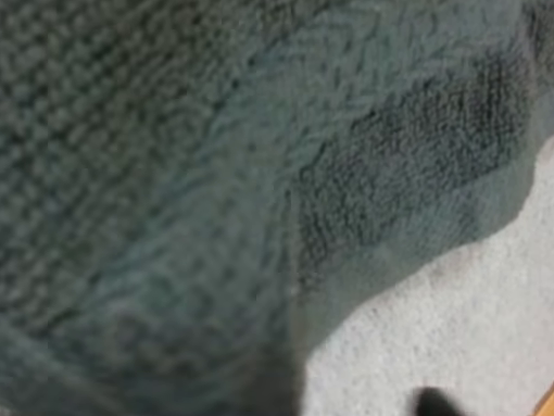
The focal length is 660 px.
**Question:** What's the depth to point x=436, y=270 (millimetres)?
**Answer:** That's 166 millimetres.

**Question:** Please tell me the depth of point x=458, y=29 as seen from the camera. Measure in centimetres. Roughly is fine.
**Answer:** It's roughly 12 centimetres from the lens.

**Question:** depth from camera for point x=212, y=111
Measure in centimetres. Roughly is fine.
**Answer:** Depth: 9 centimetres.

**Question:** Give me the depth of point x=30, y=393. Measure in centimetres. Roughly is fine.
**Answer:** Looks like 8 centimetres.

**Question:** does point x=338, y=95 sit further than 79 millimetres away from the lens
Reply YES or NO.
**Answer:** YES

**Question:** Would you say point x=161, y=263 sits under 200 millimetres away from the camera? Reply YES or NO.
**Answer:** YES

